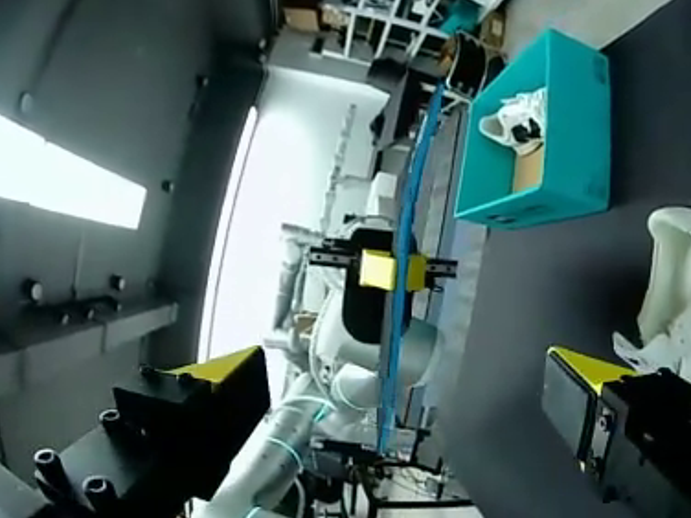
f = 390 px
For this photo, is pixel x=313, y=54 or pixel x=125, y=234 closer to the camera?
pixel x=125, y=234
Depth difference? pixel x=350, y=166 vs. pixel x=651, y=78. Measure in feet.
14.4
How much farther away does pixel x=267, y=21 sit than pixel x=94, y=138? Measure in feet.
5.3
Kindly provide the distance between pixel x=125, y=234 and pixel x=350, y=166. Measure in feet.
9.4
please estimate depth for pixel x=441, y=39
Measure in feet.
12.8
